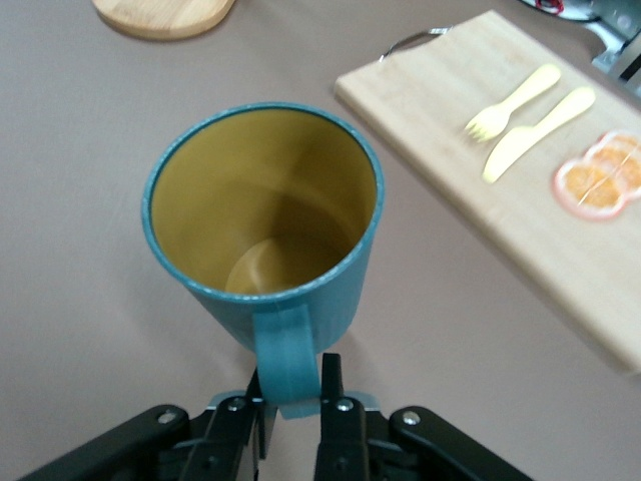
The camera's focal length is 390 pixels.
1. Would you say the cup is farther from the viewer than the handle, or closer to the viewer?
Farther
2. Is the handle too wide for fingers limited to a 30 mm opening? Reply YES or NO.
NO
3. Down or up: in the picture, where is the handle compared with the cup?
Down
